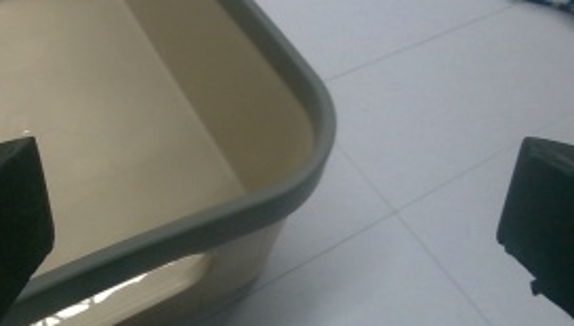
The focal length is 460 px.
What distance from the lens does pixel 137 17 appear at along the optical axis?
11.25 inches

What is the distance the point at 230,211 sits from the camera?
4.77 inches

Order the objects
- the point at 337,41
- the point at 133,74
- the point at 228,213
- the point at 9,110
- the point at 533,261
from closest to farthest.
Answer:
the point at 533,261 → the point at 228,213 → the point at 9,110 → the point at 133,74 → the point at 337,41

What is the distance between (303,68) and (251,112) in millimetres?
45

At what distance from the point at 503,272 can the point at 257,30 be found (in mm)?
162

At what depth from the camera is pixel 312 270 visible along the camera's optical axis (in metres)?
0.210

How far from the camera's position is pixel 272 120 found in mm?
182

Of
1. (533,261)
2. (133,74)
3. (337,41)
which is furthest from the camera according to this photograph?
(337,41)

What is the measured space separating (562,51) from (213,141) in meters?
0.255

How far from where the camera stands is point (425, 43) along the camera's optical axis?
32.1cm

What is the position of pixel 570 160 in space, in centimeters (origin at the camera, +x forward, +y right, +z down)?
(7.8, 4.5, 0.0)

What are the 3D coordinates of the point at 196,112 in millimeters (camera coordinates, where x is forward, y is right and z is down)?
(250, -50, -28)

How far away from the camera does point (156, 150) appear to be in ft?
0.771

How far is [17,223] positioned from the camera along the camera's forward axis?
7.3 cm

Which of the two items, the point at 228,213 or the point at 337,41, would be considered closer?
the point at 228,213

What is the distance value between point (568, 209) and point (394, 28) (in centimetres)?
27.0

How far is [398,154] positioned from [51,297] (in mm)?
201

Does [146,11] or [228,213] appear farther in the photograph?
[146,11]

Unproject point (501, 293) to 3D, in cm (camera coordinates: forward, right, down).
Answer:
(21.9, 10.0, 6.1)

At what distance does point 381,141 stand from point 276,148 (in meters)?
0.097

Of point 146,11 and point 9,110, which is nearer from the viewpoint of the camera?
point 9,110

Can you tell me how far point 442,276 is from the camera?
219 millimetres

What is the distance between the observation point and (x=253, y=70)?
18.3 cm
